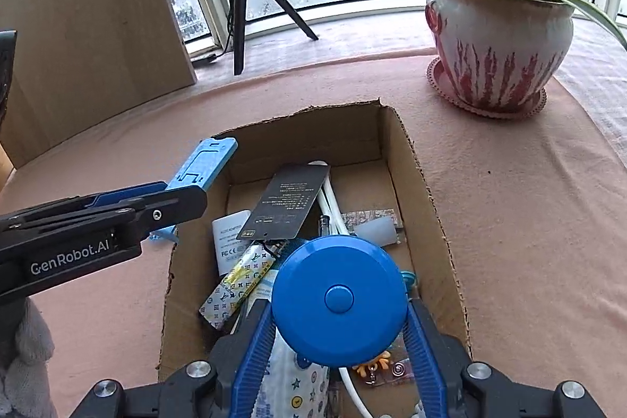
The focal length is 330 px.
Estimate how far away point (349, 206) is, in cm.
27.5
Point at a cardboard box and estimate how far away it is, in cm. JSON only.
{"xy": [363, 142], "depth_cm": 28.7}
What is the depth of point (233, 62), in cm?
45.2
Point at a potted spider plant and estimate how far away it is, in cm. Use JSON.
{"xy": [496, 10], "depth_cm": 21.2}
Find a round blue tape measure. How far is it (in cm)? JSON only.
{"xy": [340, 293], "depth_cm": 10.7}
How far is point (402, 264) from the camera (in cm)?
24.1
